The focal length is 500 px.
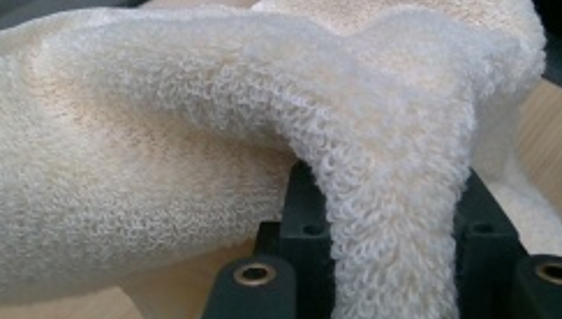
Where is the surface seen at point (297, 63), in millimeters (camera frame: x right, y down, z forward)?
(3, -17, 89)

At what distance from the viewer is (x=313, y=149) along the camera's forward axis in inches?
3.42

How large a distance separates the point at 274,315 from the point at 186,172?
4.6 cm

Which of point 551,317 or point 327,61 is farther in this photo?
point 327,61

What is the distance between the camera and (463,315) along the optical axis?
0.079 metres

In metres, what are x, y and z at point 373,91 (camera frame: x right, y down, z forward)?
(0.017, -0.012, 0.088)

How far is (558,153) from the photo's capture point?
391 millimetres

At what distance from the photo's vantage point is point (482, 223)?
7.9 cm

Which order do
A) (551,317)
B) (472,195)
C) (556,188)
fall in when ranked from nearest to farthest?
(551,317)
(472,195)
(556,188)

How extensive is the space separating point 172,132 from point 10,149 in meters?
0.031

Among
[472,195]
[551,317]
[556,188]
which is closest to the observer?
[551,317]

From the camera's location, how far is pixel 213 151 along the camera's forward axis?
4.05 inches

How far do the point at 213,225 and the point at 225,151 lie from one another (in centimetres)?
1.5

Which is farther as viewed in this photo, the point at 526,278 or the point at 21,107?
the point at 21,107

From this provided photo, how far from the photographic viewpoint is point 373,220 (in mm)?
79

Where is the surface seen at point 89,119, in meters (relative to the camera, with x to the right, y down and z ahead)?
(-0.038, -0.008, 0.103)

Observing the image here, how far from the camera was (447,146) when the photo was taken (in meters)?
0.086

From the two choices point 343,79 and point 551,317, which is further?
point 343,79

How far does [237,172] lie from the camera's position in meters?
0.104

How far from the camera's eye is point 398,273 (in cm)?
7.7

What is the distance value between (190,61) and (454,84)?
0.049 m

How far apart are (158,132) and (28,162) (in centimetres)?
2.5

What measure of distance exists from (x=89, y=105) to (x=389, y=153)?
2.37 inches
